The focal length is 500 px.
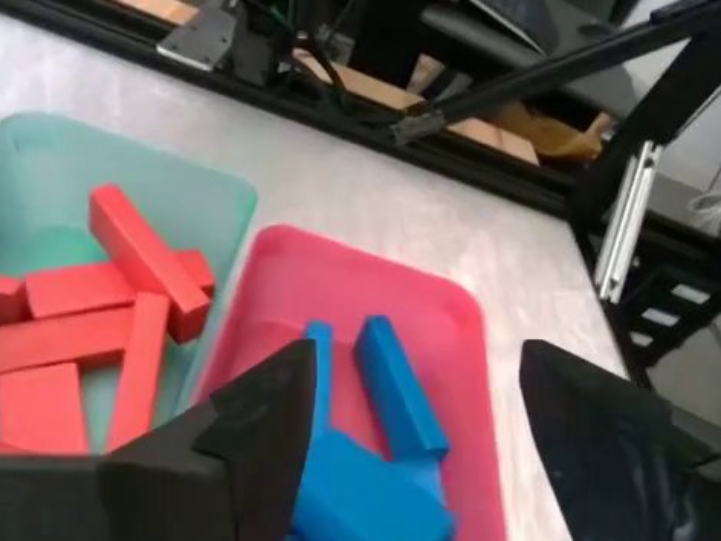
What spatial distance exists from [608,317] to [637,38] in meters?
0.234

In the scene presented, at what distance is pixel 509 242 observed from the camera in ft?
1.493

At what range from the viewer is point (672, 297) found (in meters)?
0.569

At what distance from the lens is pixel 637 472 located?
65mm

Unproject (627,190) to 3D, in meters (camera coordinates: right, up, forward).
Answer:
(0.253, 0.076, 0.467)

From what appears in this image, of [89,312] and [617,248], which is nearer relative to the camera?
[89,312]

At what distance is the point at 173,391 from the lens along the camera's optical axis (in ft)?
0.788

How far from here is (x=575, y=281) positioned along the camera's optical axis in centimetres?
45.1

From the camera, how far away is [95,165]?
26.3 centimetres

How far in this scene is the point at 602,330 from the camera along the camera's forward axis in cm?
41.3

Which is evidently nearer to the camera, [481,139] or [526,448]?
[526,448]

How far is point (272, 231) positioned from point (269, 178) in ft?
0.482

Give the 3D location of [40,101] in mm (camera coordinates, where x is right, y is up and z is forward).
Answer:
(-231, 122, 355)

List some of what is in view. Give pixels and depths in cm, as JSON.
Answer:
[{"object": "seemingly pinkish-red tray", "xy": [440, 303], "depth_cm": 27.9}, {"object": "blocks", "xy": [150, 259], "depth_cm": 23.6}, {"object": "translucent teal tray", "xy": [197, 190], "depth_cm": 27.4}]

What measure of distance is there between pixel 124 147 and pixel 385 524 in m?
0.221

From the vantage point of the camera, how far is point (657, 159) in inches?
18.33

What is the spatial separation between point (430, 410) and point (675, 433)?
0.179 meters

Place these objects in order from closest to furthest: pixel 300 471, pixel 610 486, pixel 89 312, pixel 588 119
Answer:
pixel 610 486, pixel 300 471, pixel 89 312, pixel 588 119
